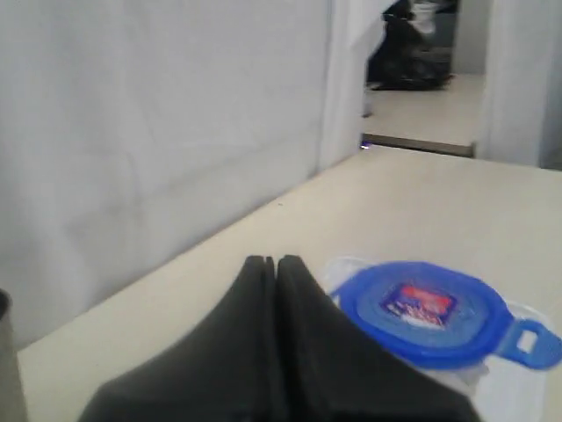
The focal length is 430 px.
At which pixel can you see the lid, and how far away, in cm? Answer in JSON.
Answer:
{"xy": [421, 309], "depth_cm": 23.3}

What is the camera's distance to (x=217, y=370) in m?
0.063

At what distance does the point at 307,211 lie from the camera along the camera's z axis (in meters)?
0.760

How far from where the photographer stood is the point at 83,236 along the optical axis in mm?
518

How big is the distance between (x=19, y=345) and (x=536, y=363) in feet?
1.624

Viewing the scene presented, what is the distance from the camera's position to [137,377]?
0.198 ft

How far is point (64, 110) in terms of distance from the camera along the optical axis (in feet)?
1.540

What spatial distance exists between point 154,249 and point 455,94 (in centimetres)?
151.2

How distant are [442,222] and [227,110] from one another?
1.264 ft

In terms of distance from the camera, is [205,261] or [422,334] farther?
[205,261]

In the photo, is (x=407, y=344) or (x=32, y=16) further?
(x=32, y=16)

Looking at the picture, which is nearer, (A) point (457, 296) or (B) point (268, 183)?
(A) point (457, 296)

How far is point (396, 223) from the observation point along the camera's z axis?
700 millimetres

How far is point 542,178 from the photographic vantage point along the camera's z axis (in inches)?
33.60

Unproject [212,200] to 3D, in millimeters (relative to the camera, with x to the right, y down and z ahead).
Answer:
(-107, 14, 688)

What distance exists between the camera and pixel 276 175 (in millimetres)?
823

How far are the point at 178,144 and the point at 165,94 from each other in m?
0.072

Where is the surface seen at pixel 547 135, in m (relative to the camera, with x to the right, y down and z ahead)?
(0.625, -0.129, 1.016)
